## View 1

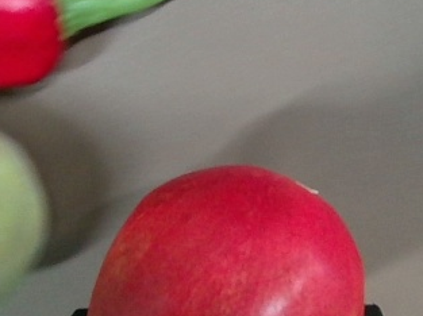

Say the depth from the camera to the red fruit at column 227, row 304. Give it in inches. 4.6 inches
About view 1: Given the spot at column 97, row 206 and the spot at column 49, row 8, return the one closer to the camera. The spot at column 49, row 8
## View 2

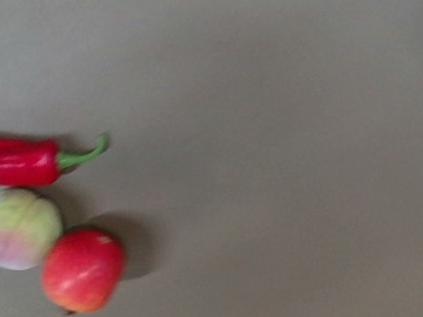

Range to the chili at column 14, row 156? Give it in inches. 19.2 inches
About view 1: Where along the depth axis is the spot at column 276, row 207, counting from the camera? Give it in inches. 5.0 inches
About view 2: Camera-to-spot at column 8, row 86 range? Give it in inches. 19.7 inches
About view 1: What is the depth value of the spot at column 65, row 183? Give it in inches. 8.1 inches
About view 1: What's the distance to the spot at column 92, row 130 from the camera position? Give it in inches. 7.9 inches
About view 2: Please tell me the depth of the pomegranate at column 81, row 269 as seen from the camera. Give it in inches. 19.3 inches
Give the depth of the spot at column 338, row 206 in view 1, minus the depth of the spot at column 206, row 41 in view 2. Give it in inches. -9.6 inches
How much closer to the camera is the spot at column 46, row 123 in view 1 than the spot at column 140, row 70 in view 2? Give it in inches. 10.8 inches
